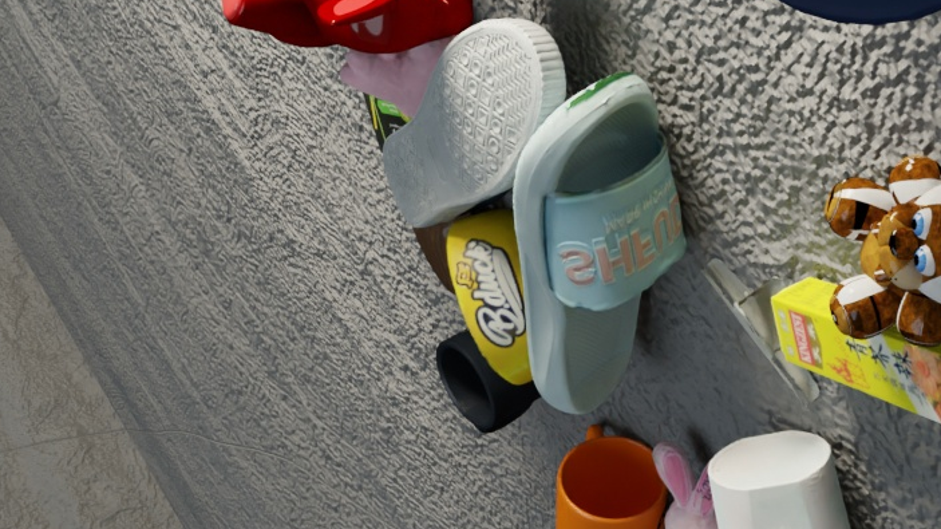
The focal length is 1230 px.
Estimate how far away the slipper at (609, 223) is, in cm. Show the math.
Opposite edges: (581, 89), (614, 391)
Actual size across the view: about 17.7 cm
Size in pixels = sqrt((614 - 581)^2 + (391 - 89)^2) = 304 px
Depth = focal length * actual size / size in pixels = 1230 * 17.7 / 304 = 71.6 cm
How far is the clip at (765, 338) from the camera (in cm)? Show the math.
Opposite edges: (714, 257), (814, 400)
Actual size across the view: about 9.8 cm
Size in pixels = sqrt((814 - 714)^2 + (400 - 257)^2) = 174 px
Depth = focal length * actual size / size in pixels = 1230 * 9.8 / 174 = 69.3 cm
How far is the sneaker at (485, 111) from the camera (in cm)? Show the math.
Opposite edges: (537, 23), (410, 227)
Actual size across the view: about 14.9 cm
Size in pixels = sqrt((537 - 410)^2 + (227 - 23)^2) = 240 px
Depth = focal length * actual size / size in pixels = 1230 * 14.9 / 240 = 76.4 cm
